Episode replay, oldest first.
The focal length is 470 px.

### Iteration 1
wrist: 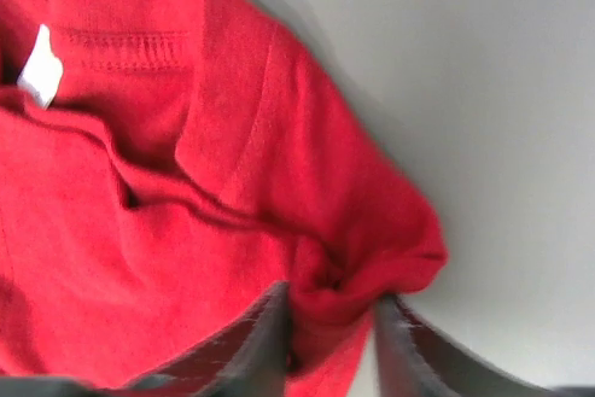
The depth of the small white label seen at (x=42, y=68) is 15.5cm.

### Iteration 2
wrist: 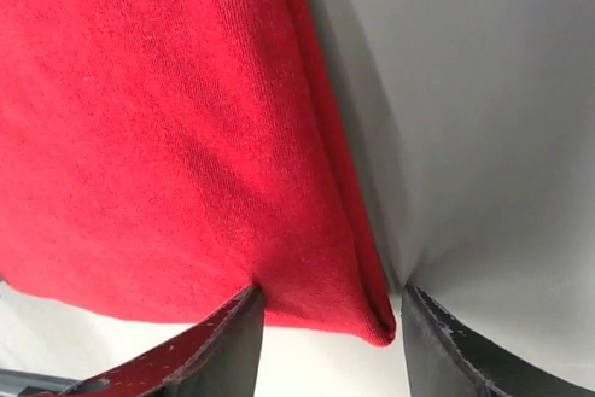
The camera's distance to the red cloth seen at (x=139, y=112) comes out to 12.1cm.
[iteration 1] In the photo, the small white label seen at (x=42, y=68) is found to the left of the gripper.
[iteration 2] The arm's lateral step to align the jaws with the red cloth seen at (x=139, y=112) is 4.9cm to the left.
